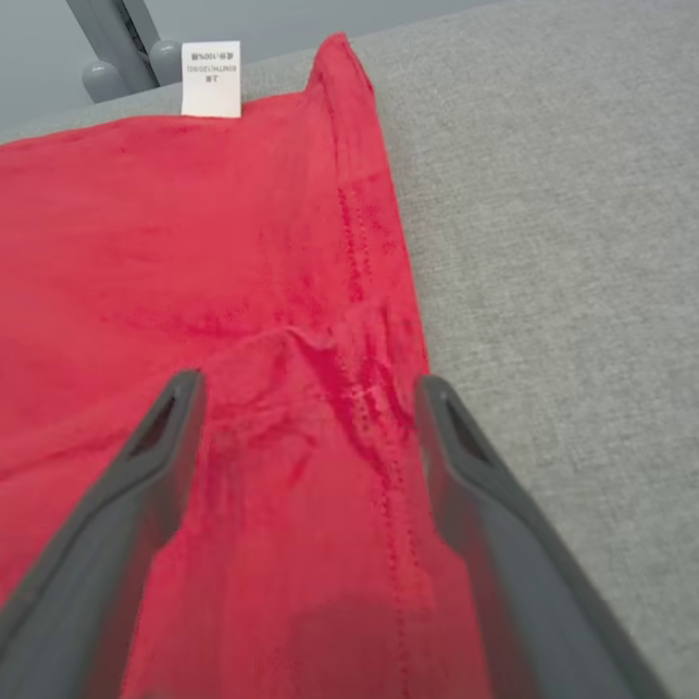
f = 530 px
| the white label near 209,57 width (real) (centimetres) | 2.5 |
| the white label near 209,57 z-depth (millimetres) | 222 |
